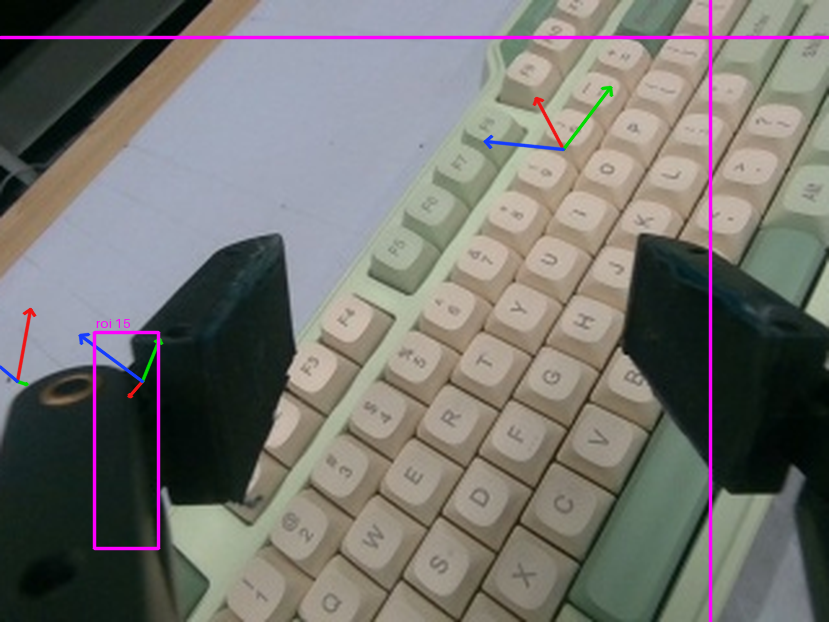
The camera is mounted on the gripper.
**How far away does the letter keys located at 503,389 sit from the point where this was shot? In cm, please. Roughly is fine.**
approx. 16 cm

